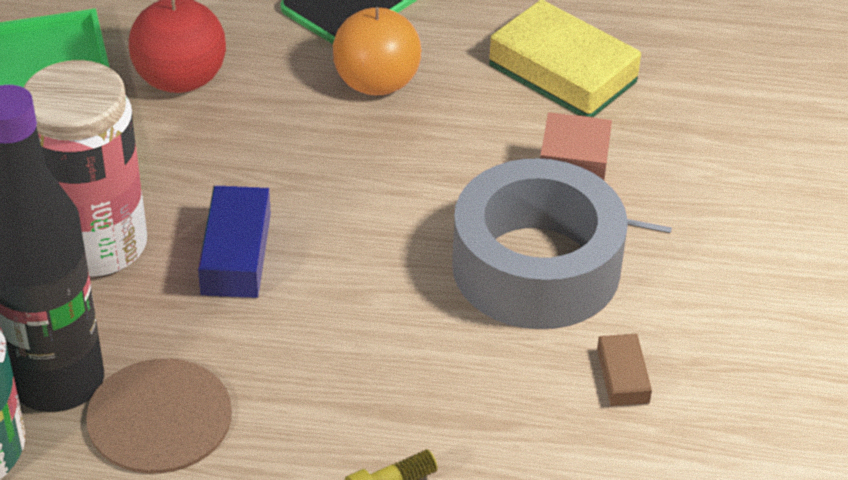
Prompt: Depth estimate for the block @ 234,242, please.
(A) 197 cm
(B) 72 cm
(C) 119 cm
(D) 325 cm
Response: (C) 119 cm

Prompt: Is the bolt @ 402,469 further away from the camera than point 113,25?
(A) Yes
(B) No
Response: (B) No

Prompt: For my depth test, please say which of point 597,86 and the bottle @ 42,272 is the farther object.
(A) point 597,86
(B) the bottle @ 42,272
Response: (A) point 597,86

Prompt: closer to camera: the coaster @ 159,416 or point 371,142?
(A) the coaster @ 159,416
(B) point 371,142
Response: (A) the coaster @ 159,416

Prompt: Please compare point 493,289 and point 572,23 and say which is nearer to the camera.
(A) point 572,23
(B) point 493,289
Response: (B) point 493,289

